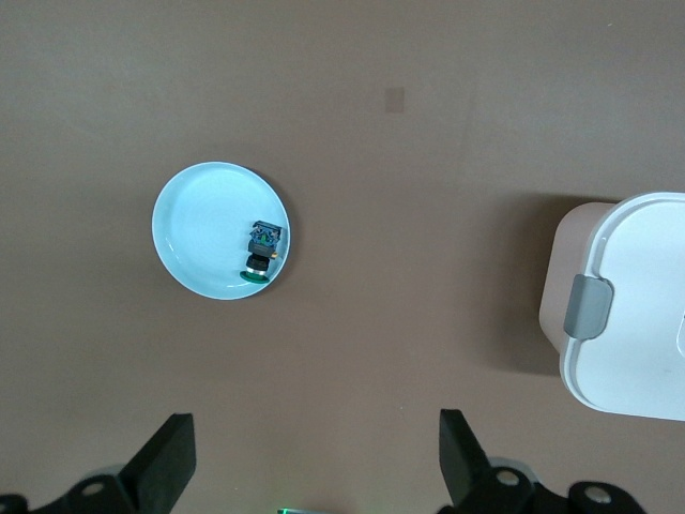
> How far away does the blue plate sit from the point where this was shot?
Approx. 56.2cm.
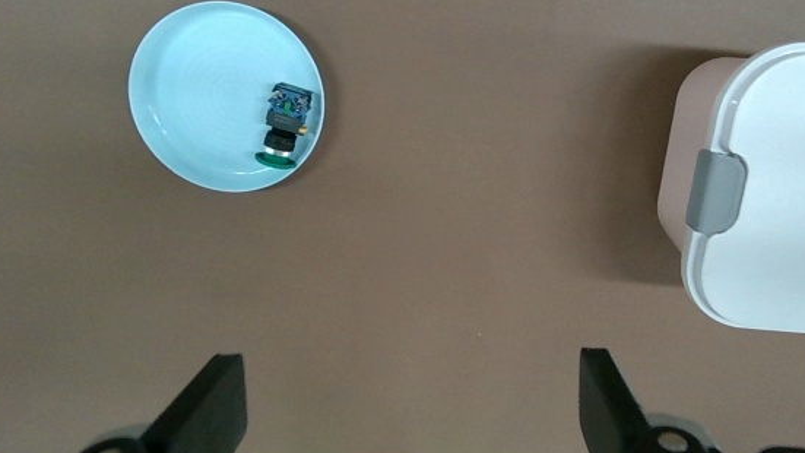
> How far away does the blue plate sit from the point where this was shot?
Approx. 55.1cm.
